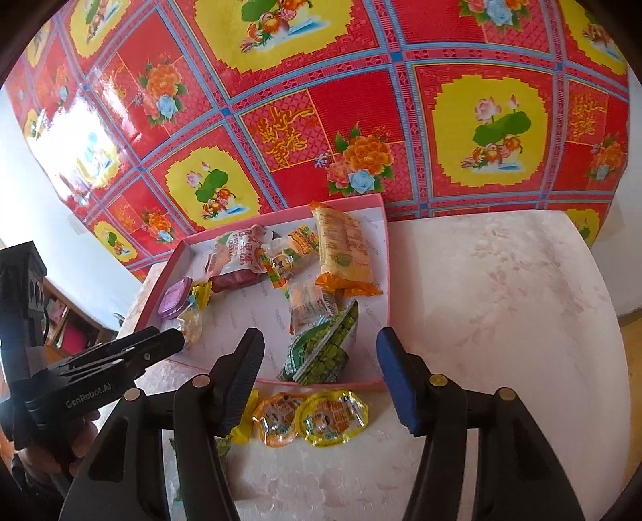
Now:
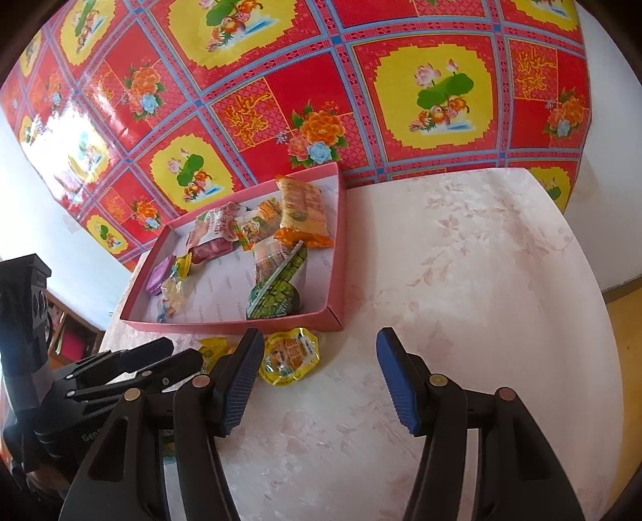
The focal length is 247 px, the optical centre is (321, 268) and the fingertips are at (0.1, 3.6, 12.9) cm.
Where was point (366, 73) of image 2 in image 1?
[425, 99]
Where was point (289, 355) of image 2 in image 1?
[335, 419]
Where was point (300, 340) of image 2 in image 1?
[346, 404]
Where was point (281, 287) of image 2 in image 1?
[332, 353]
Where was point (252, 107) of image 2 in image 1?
[290, 122]
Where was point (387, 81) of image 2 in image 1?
[445, 111]
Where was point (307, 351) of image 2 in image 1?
[353, 415]
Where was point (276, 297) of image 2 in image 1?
[326, 364]
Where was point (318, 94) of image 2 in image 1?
[369, 117]
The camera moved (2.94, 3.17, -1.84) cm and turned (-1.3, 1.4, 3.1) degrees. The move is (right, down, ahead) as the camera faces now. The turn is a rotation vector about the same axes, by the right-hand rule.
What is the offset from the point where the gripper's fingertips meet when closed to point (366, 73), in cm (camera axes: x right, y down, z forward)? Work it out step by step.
In image 1: (425, 99)
Lens distortion: too large to triangulate
Depth by eye ~ 15.9 cm
Right of the camera ~ 3.8 cm
Down from the camera ~ -16.7 cm
Offset = (right, down, depth) - fingertips = (3.8, -16.7, 15.9) - (0.1, 3.6, 12.9) = (3.7, -20.3, 3.0) cm
Would closing now pinch that exact spot? no
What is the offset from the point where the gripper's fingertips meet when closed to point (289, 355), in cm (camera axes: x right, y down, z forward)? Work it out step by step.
In image 1: (335, 419)
Lens distortion: too large to triangulate
Depth by eye ~ 14.6 cm
Right of the camera ~ -2.0 cm
Down from the camera ~ 5.4 cm
Offset = (right, down, depth) - fingertips = (-2.0, 5.4, 14.6) - (0.1, 3.6, 12.9) = (-2.1, 1.8, 1.7) cm
Would closing now pinch that exact spot? no
